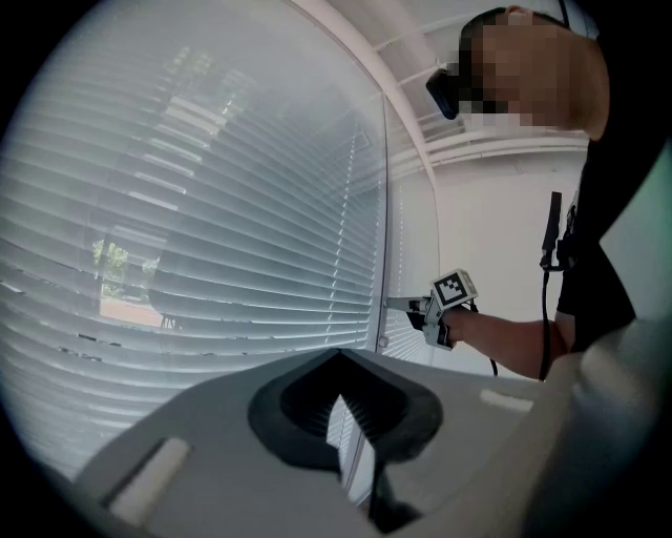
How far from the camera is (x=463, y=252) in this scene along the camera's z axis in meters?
1.271

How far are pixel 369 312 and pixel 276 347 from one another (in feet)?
0.849

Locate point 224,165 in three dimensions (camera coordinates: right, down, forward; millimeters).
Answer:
(-154, -139, 164)

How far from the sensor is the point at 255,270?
8.08 inches

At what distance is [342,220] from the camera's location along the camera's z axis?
13.70 inches

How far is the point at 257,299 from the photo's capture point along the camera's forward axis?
0.206 meters

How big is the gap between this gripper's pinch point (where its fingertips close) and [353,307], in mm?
259

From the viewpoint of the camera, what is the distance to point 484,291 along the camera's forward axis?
1.085 metres

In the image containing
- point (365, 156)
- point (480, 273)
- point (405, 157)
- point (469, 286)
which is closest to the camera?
point (469, 286)

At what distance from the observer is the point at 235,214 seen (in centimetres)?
18.2

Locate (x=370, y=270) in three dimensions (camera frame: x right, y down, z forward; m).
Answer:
(0.086, 0.006, 0.422)

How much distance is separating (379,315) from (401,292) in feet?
0.588

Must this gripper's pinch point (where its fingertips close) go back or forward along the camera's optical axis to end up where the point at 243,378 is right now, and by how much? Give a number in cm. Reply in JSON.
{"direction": "back", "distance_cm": 5.1}

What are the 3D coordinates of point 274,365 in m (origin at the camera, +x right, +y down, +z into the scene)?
(-0.035, 0.053, 0.076)

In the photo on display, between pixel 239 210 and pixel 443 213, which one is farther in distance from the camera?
pixel 443 213

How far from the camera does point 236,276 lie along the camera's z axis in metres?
0.183

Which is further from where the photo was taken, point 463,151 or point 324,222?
point 463,151

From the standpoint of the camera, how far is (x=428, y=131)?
4.457 ft

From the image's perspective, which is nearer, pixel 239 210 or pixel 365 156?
pixel 239 210

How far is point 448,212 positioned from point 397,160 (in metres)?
1.190

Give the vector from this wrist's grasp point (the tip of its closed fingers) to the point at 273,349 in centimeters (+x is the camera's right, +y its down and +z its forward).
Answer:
(-10.7, 7.0, 10.7)

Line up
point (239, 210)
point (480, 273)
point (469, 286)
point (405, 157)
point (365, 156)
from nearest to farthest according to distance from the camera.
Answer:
point (239, 210), point (469, 286), point (365, 156), point (405, 157), point (480, 273)

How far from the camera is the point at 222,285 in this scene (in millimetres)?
169

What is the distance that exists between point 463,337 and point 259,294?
1.209 ft

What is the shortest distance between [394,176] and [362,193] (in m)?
0.323

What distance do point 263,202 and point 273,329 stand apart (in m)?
0.190

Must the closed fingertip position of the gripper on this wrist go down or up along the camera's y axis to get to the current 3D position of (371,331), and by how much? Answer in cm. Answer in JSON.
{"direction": "down", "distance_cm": 12.1}
